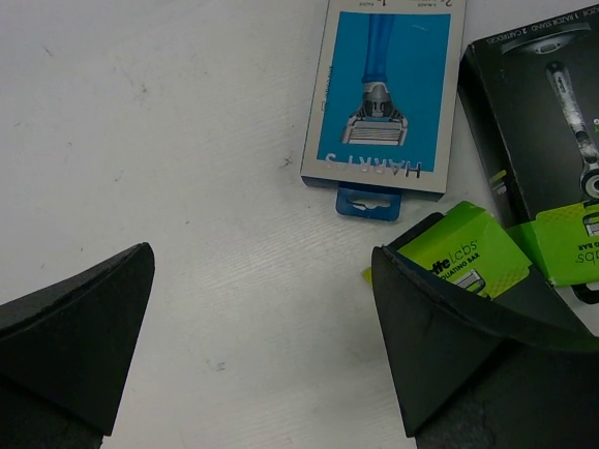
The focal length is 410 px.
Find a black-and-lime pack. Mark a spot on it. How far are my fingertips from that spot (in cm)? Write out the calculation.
Where the fingertips would meet: pixel (263, 252), depth ≈ 14.9 cm
Black-and-lime pack: pixel (535, 81), depth ≈ 28.3 cm
Ahead = object depth − fingertip depth = 28.3 − 14.9 = 13.4 cm
Right of the fingertips ≈ 18.6 cm
Down from the fingertips ≈ -10.4 cm
Distance = √(ahead² + right² + down²) = √(13.4² + 18.6² + (-10.4)²) = 25.2 cm
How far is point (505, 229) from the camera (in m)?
0.308
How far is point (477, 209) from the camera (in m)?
0.282
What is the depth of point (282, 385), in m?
0.336
